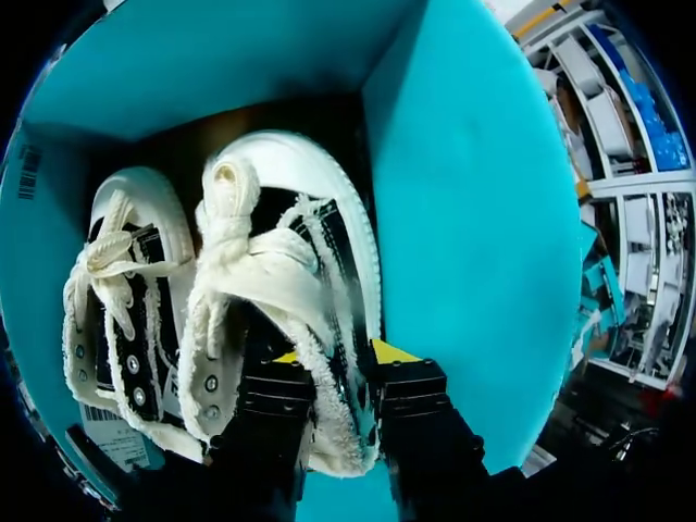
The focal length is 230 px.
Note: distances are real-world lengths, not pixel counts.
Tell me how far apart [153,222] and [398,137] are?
6.35 inches

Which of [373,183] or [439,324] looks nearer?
[439,324]

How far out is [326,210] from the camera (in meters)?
0.107

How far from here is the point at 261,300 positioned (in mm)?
84

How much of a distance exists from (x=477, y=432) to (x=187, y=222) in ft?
0.755

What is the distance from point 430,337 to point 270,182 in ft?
0.361

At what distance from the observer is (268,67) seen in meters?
0.108

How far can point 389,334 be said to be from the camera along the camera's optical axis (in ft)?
0.494

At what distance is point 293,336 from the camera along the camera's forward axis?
87 mm

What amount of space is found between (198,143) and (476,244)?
20.9 cm

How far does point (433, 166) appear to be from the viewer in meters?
0.092

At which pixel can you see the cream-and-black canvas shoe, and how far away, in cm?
(293, 262), 9.4 cm

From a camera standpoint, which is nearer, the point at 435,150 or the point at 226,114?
the point at 435,150

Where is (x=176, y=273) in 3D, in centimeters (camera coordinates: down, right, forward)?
(1.0, -12.0, 12.7)

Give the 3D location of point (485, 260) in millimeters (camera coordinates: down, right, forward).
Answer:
(1, 49, 72)

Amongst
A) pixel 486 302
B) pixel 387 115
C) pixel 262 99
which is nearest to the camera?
pixel 486 302

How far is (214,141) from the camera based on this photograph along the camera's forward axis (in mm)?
149

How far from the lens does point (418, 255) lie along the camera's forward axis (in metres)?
0.113
